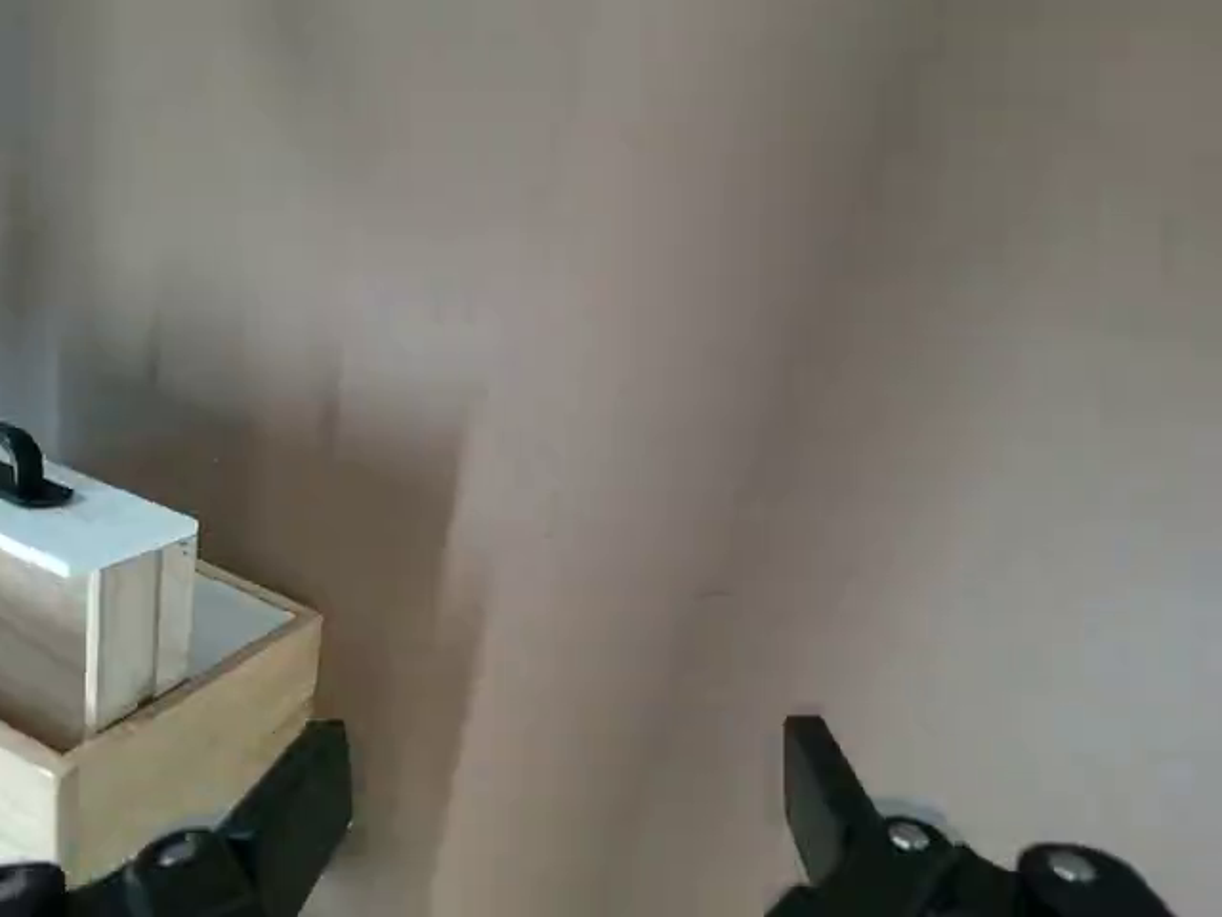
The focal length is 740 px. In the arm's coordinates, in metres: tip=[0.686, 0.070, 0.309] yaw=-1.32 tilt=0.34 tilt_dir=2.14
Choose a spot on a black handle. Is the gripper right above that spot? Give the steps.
Black handle: pixel (27, 488)
Spot straight below the gripper: (764, 446)
Gap right in the image ≈ -0.396 m
Gap up in the image ≈ -0.015 m
Image right, in the arm's axes = (cos(yaw), sin(yaw)) = (cos(-1.32), sin(-1.32)) = (0.248, -0.969)
Image up, in the arm's axes = (-sin(yaw), cos(yaw)) = (0.969, 0.248)
Move = gap right * image right + gap up * image up = -0.396 * (0.248, -0.969) + (-0.015) * (0.969, 0.248) = (-0.113, 0.380) m
Goal = tip + move = (0.686, 0.070) + (-0.113, 0.380) = (0.573, 0.450) m
Length of the move = sqrt((-0.113)^2 + 0.380^2) = 0.396 m
Lined up (within 0.02 m)? 0.396 >= 0.02, so no
